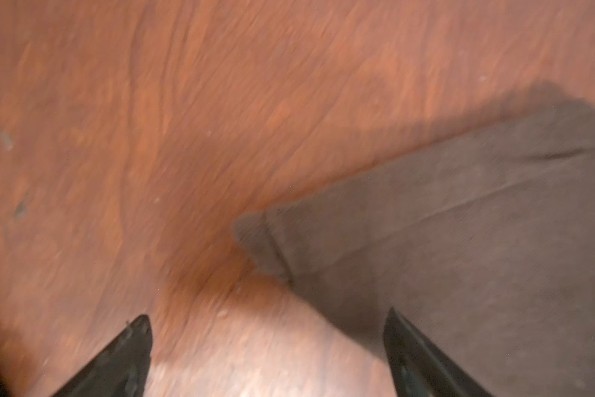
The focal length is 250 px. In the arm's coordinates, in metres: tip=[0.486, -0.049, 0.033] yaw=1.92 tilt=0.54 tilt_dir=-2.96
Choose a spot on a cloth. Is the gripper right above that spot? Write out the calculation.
Cloth: at (482, 234)
Where the gripper would land: (267, 298)
Error right in the image ≈ 0.105 m
Error up in the image ≈ 0.026 m
Image right, in the arm's axes = (cos(yaw), sin(yaw)) = (cos(1.92), sin(1.92)) = (-0.342, 0.940)
Image up, in the arm's axes = (-sin(yaw), cos(yaw)) = (-0.940, -0.342)
Move = error right × image right + error up × image up = 0.105 × (-0.342, 0.940) + 0.026 × (-0.940, -0.342) = (-0.060, 0.090) m
New position = tip + move = (0.486, -0.049) + (-0.060, 0.090) = (0.426, 0.041) m
Length of the move = √((-0.060)² + 0.090²) = 0.108 m
Lined up (within 0.02 m)? 0.108 ≥ 0.02, so no
